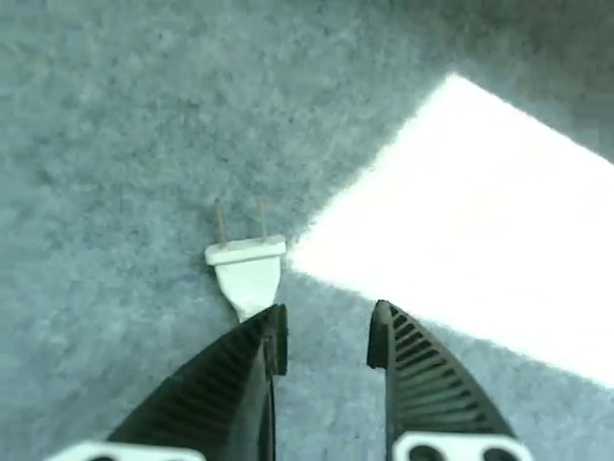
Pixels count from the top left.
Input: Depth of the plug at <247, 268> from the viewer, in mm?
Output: Around 133mm.
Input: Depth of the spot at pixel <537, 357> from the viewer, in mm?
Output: Around 187mm.
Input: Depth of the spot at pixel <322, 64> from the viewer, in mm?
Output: Around 152mm.
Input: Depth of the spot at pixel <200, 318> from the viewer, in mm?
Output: Around 140mm.
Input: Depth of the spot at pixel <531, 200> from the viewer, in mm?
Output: Around 183mm.
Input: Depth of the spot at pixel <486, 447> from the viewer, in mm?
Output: Around 73mm.
